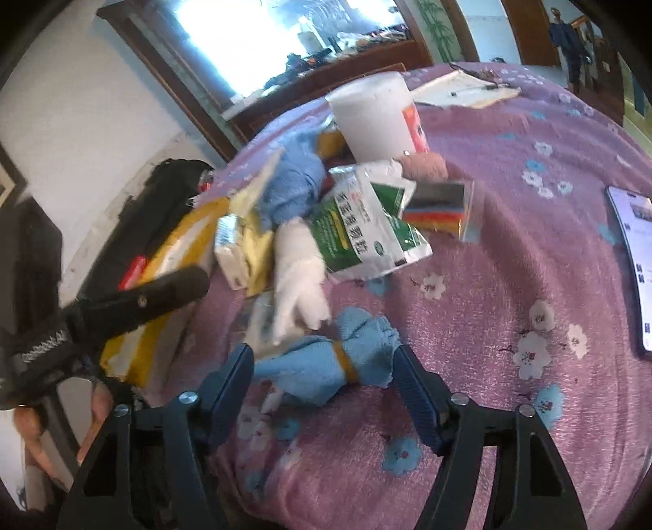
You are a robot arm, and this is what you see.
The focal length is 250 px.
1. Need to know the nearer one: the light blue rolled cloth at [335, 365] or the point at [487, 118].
Closer: the light blue rolled cloth at [335, 365]
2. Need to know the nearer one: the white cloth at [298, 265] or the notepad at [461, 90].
Closer: the white cloth
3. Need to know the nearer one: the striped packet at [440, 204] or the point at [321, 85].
Closer: the striped packet at [440, 204]
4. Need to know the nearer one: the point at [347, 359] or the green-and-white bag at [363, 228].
Closer: the point at [347, 359]
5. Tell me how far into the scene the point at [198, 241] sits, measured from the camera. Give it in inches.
About 11.5 inches.
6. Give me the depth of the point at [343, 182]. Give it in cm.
I'd estimate 19.5 centimetres.
